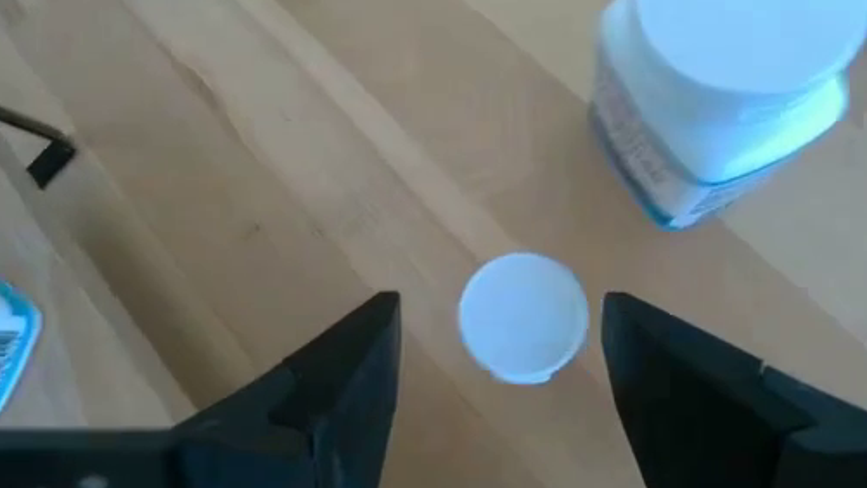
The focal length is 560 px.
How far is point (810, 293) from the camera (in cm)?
16.0
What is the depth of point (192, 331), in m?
0.201
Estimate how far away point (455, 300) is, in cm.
18.3
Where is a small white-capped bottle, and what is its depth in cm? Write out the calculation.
Location: (523, 317)
Edges: (457, 319), (589, 319)
Apparent size = 589 - 457 = 132 px
True size ≈ 2.6 cm
Depth = focal length * true size / apparent size = 560 * 2.6 / 132 = 11.0 cm
